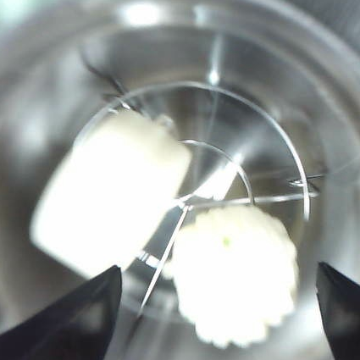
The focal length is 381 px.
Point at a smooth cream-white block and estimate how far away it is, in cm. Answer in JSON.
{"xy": [110, 191], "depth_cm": 13.0}
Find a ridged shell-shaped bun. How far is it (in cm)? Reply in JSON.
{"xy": [235, 273], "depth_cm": 14.2}
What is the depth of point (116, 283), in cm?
11.5
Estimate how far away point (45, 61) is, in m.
0.157
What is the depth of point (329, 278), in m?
0.108
